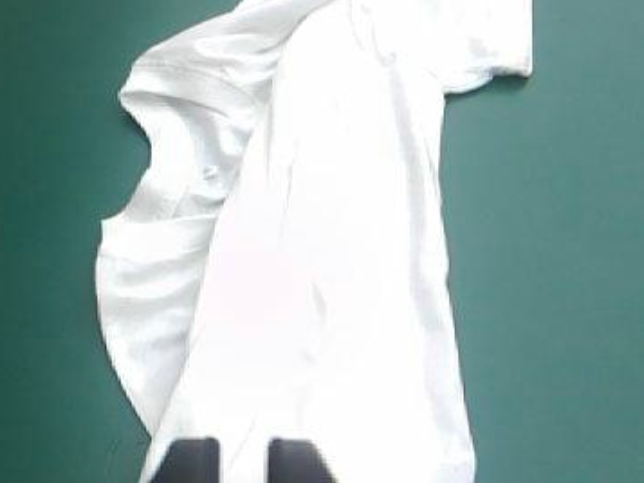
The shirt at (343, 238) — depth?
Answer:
51.4 cm.
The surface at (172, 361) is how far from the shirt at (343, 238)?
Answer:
12.1 cm.
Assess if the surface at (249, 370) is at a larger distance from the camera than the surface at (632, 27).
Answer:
No.
